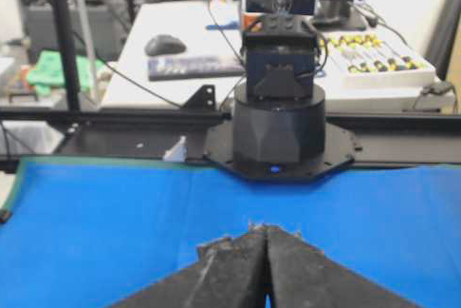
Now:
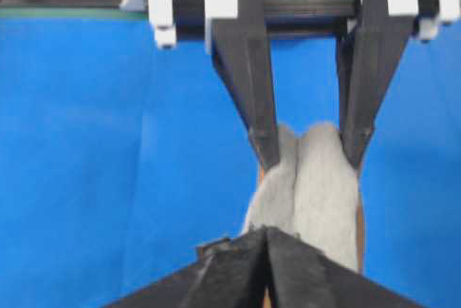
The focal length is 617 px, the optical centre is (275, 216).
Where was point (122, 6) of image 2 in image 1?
[165, 157]
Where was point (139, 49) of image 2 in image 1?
[177, 191]
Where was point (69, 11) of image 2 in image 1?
[119, 161]
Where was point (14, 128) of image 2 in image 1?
[68, 250]
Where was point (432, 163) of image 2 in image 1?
[428, 287]
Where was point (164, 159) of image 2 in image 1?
hidden
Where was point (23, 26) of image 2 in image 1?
[79, 171]
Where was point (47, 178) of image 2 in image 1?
[95, 289]
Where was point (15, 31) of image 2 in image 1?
[73, 175]
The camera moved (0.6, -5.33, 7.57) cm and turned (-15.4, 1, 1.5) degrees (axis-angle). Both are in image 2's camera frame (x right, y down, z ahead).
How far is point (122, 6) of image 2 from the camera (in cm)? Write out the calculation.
Match in image 1: (165, 157)
Lens distortion: small
Without the rotation = (165, 157) rotated by (15.4, -1, -1.5) degrees = (142, -16)
Disparity in y = -16 - 6 = -22 px
Pixels from centre = -16 - 216 = -232 px
Depth = (focal length * move down - pixels from centre * move ahead) / disparity = (617 * (-5.33) - (-232) * 7.57) / (-22) = (-3288.61 - (-1756.24)) / (-22) = -1532.37 / (-22) = 69.7 cm
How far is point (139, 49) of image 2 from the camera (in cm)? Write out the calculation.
Match in image 1: (177, 191)
Lens distortion: small
Without the rotation = (177, 191) rotated by (15.4, -1, -1.5) degrees = (158, 21)
Disparity in y = 21 - 49 = -28 px
Pixels from centre = 21 - 216 = -195 px
Depth = (focal length * move down - pixels from centre * move ahead) / disparity = (617 * (-5.33) - (-195) * 7.57) / (-28) = (-3288.61 - (-1476.15)) / (-28) = -1812.46 / (-28) = 64.7 cm
